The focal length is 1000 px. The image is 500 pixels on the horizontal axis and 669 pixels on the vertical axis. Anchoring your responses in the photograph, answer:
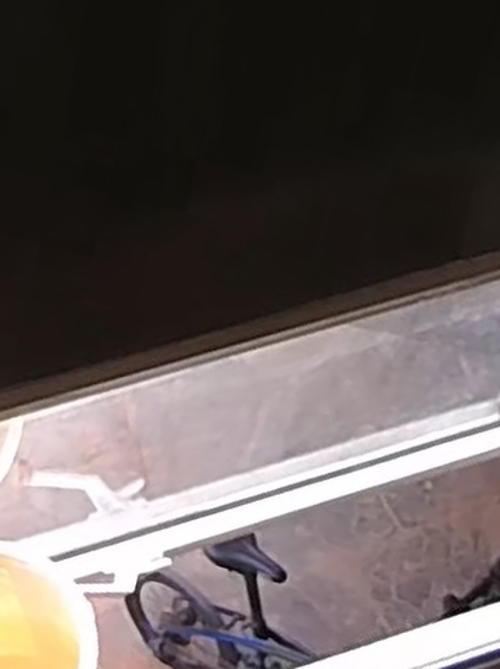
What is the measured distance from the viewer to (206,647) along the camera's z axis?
9.356ft

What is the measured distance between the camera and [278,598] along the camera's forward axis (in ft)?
9.095

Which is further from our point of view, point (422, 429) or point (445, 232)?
point (422, 429)

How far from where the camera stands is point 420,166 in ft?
1.290

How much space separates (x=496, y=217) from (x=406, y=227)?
0.039 meters

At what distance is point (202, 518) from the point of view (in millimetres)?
832

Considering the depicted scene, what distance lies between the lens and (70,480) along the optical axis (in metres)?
0.800

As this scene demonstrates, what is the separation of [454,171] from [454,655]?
0.499 metres

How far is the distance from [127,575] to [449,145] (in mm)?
505

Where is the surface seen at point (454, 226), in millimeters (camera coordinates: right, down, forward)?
(80, -41, 408)

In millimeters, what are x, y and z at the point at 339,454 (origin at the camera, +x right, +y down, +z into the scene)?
(76, 103, 855)

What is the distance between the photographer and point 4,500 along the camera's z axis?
1149 millimetres

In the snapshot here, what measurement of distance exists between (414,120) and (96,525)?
507 millimetres

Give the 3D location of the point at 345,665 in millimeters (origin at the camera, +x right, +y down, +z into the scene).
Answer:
(77, 265, 785)

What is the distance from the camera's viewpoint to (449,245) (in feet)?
1.361

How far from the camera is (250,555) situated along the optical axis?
250.8cm

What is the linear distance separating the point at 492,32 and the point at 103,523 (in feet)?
1.765

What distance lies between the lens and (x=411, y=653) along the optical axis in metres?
0.784

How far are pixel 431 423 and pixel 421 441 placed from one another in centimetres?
1.8

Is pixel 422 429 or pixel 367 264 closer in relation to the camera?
pixel 367 264
